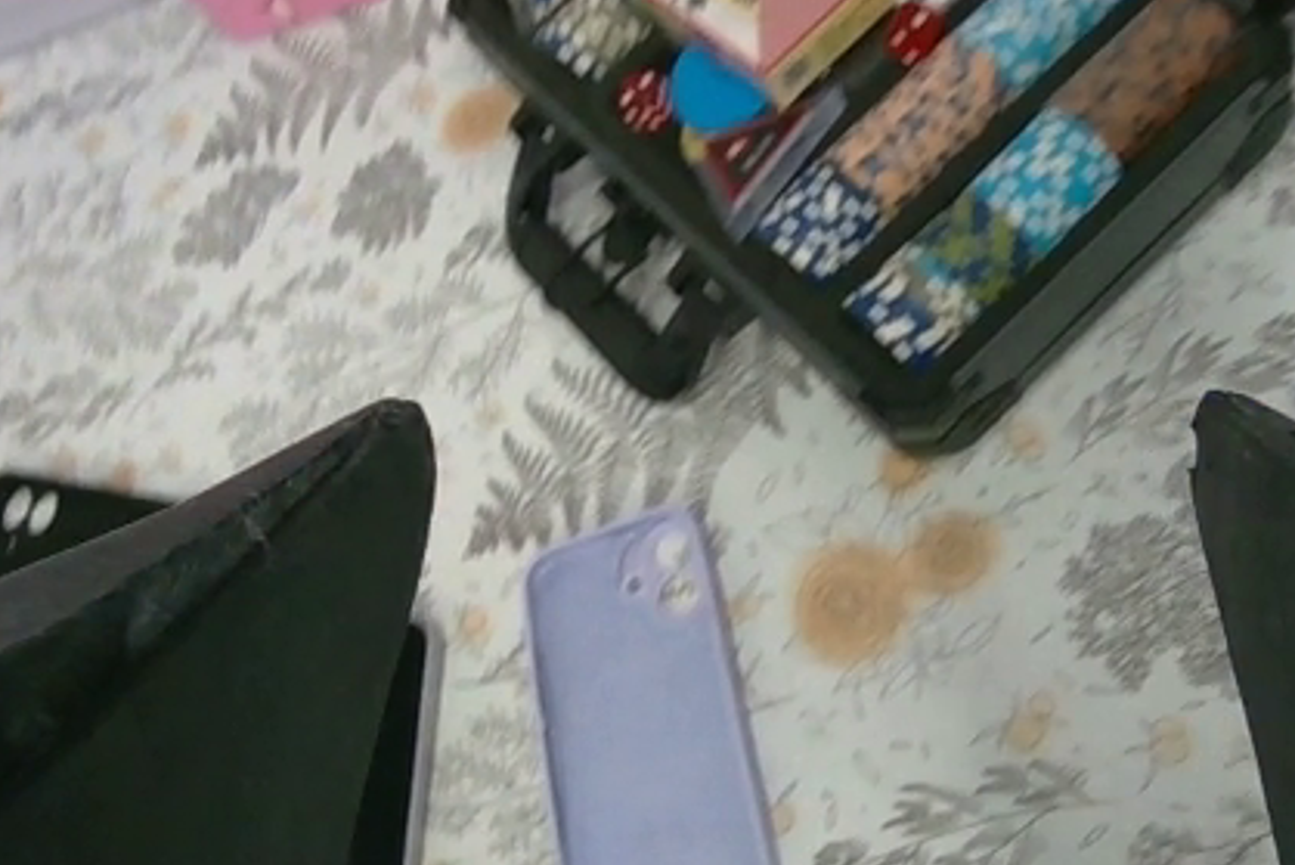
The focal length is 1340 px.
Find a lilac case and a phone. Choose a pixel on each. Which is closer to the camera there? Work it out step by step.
Lilac case: pixel (633, 668), depth ≈ 49.8 cm
Phone: pixel (32, 516), depth ≈ 61.9 cm
Depths: 49.8 < 61.9
Closer: lilac case
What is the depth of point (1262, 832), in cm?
41.2
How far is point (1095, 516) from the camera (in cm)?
47.4
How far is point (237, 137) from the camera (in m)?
0.706
